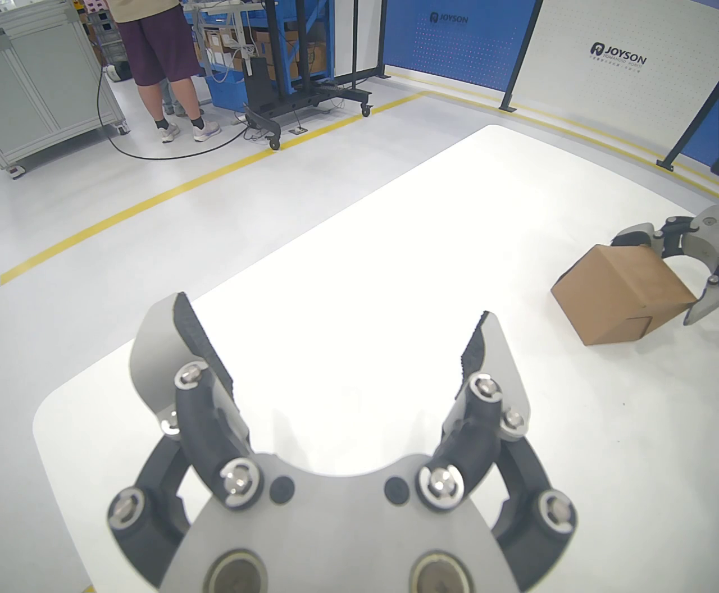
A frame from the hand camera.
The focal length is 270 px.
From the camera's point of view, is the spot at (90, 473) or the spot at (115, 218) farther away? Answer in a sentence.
I think the spot at (115, 218).
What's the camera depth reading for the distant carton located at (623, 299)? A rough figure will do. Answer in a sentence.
The distant carton located at (623, 299) sits about 245 mm away.
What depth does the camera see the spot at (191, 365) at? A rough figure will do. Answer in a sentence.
The camera is 86 mm from the spot at (191, 365).
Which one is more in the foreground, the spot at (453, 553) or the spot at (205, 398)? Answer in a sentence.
That would be the spot at (453, 553).
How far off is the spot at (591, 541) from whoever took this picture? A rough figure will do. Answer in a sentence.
I'd say 184 mm.
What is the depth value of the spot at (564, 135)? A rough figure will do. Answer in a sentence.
That's 2195 mm.
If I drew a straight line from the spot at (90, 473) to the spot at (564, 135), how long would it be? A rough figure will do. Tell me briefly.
3327 mm or so.
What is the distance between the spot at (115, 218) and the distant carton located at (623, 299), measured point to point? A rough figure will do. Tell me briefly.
1976 mm or so.
